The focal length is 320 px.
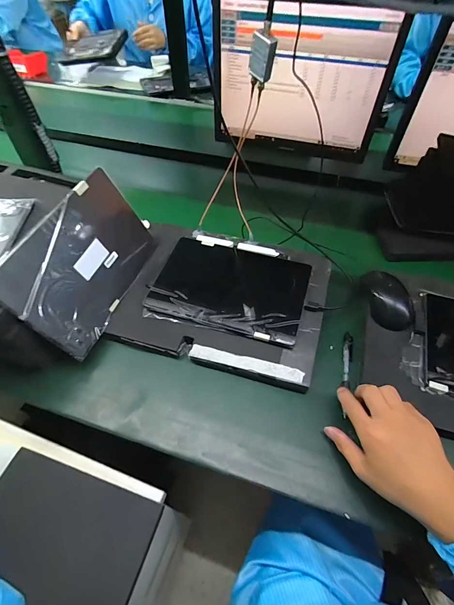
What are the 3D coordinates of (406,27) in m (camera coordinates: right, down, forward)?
(0.303, -0.464, 0.537)

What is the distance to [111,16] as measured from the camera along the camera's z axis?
1307 mm

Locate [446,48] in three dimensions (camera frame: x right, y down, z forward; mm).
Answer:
(370, -427, 536)

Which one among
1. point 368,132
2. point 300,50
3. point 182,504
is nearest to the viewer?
point 300,50

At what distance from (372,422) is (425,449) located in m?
0.055

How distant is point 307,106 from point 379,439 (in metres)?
0.655

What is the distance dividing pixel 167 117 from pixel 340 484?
1.195 meters

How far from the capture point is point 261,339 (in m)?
0.484

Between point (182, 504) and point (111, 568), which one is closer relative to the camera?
point (111, 568)

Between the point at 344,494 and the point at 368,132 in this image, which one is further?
the point at 368,132

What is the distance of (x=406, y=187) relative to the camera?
28.92 inches

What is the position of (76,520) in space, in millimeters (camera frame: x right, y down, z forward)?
(-222, 321, 469)

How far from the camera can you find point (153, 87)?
3.636 ft

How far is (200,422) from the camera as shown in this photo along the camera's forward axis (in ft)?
1.495

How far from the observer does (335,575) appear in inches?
17.45

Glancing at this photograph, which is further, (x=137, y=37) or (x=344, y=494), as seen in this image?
(x=137, y=37)

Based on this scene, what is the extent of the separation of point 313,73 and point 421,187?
331mm

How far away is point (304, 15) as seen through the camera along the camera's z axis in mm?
579

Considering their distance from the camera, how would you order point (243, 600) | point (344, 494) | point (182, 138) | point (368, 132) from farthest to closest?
1. point (182, 138)
2. point (368, 132)
3. point (243, 600)
4. point (344, 494)

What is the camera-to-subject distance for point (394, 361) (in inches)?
18.54

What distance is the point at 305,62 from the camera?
63.9 cm

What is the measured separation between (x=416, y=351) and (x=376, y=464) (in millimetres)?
203

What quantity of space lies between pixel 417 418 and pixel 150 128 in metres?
1.204
